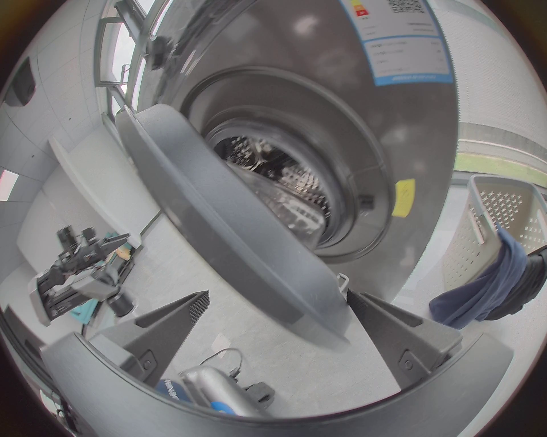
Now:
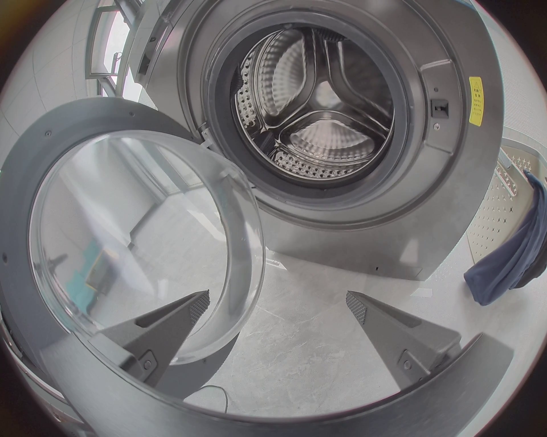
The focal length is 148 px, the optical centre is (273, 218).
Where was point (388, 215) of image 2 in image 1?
[339, 259]
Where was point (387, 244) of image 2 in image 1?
[345, 275]
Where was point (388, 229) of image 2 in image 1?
[341, 267]
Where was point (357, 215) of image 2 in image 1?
[318, 255]
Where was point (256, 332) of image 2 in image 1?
[249, 331]
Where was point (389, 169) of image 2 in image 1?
[330, 235]
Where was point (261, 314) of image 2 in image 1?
[254, 317]
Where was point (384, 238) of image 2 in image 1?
[341, 271]
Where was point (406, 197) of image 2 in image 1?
[349, 251]
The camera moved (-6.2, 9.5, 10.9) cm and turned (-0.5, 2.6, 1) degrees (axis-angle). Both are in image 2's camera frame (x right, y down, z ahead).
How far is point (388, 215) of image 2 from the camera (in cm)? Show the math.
Match in image 1: (339, 259)
Lens distortion: too large to triangulate
Estimated depth: about 22.1 cm
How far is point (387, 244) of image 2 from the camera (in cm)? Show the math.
Match in image 1: (345, 275)
Lens distortion: too large to triangulate
Estimated depth: about 26.9 cm
